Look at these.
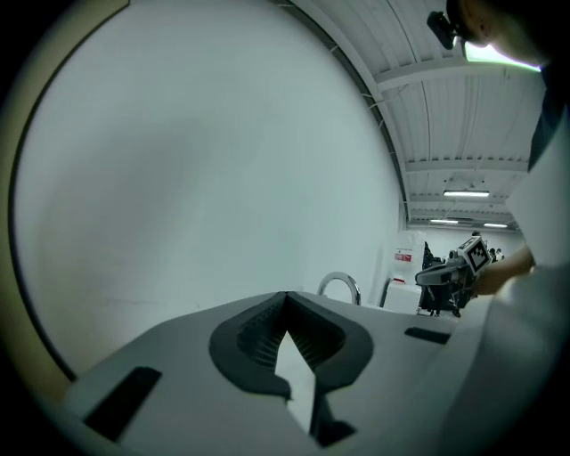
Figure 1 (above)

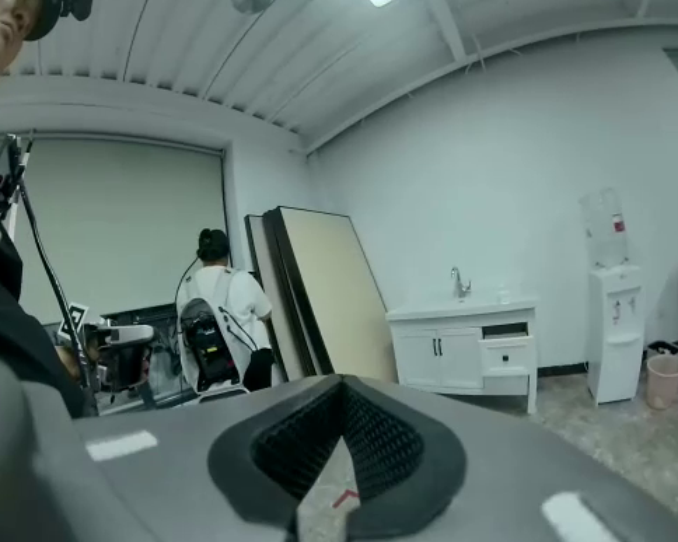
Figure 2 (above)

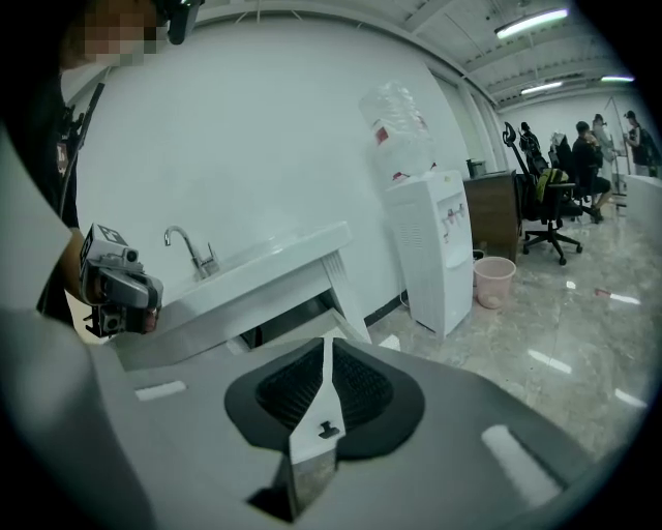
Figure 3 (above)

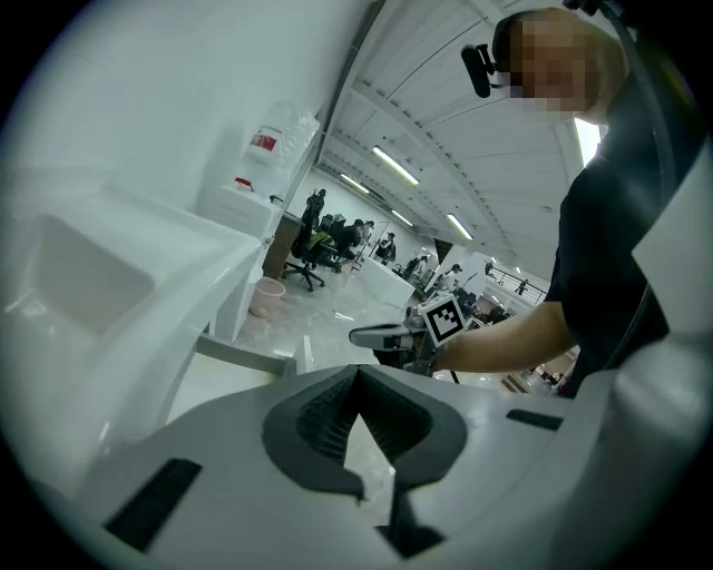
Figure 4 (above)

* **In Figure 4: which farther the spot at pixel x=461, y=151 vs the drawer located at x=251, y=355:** The spot at pixel x=461, y=151
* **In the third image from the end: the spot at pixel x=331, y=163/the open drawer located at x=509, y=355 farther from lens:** The spot at pixel x=331, y=163
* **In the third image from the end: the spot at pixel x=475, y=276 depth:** 160 cm
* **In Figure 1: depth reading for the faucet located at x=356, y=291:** 32 cm
